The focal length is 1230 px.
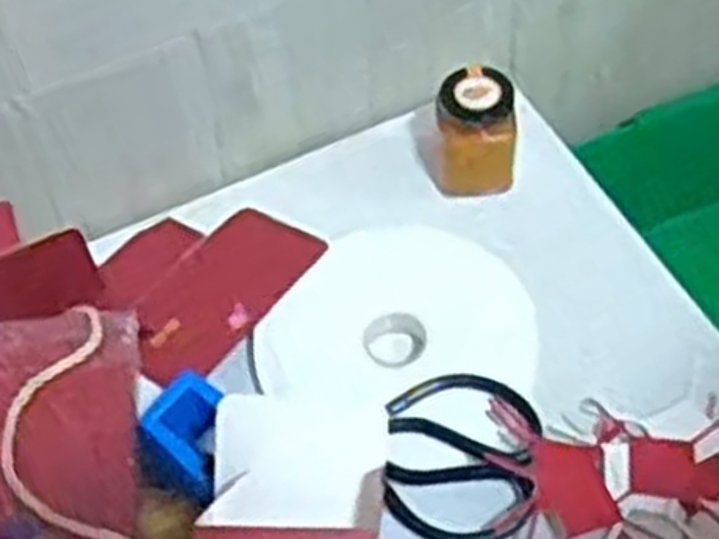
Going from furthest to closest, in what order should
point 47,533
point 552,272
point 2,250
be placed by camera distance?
point 552,272 > point 2,250 > point 47,533

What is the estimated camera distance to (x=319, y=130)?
86.5 cm

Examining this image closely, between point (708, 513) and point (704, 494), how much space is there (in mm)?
11

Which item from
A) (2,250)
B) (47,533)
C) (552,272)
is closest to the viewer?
(47,533)

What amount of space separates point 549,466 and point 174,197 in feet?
1.063

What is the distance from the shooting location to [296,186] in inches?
33.81

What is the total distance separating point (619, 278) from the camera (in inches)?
31.59

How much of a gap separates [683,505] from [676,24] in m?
0.456

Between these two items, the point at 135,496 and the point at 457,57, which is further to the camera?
the point at 457,57

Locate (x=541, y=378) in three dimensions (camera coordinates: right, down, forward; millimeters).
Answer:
(113, 68, 764)

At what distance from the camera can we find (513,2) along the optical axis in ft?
2.897

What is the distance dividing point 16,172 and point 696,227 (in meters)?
0.601

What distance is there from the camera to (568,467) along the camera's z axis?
27.61 inches

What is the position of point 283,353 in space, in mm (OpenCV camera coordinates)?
(-47, 52, 756)

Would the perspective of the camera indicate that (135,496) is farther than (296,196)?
No

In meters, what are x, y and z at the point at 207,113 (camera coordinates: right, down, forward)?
(-0.100, -0.102, 0.814)

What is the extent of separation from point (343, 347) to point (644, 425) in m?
0.189

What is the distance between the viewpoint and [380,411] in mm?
745

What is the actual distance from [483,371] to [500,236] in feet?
0.352

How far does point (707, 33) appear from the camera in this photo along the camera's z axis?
1.024 m

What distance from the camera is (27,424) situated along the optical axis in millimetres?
650

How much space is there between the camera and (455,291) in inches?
30.40
